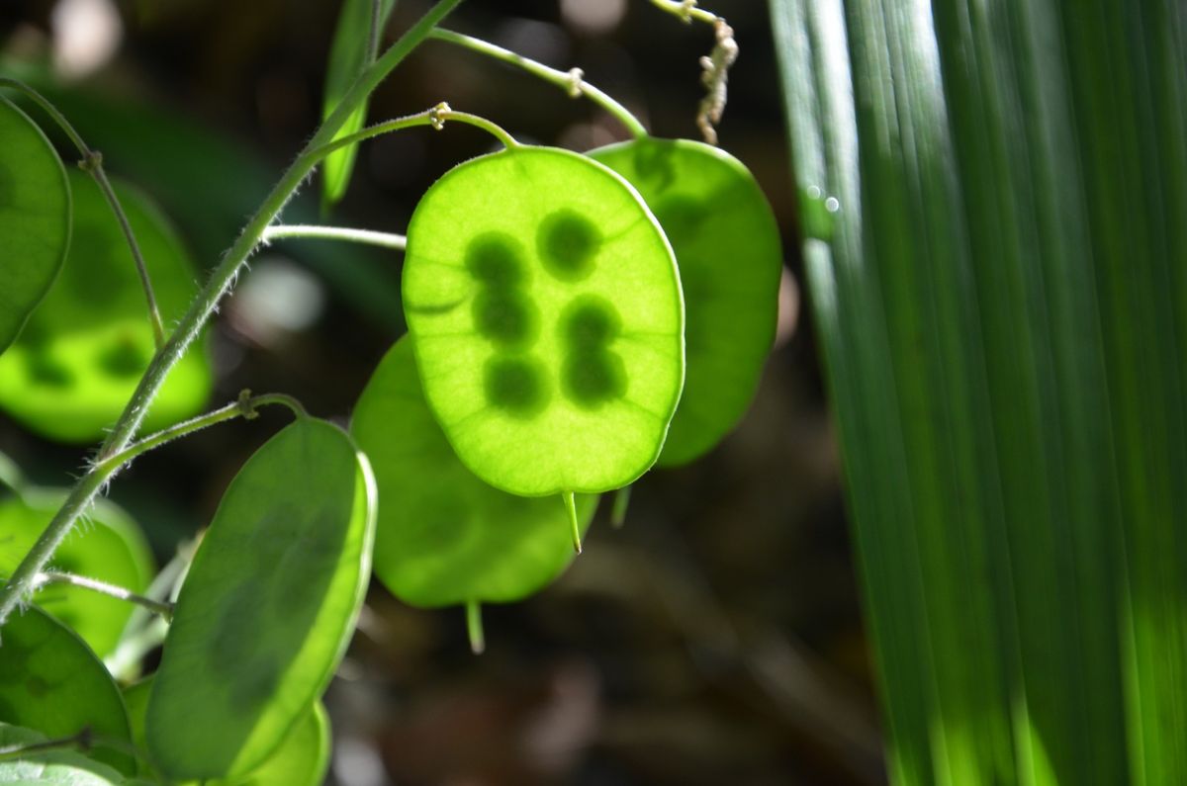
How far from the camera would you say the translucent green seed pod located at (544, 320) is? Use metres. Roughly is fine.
Around 0.20 metres.
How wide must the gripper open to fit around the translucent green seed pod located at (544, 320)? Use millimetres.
Close to 30 millimetres.
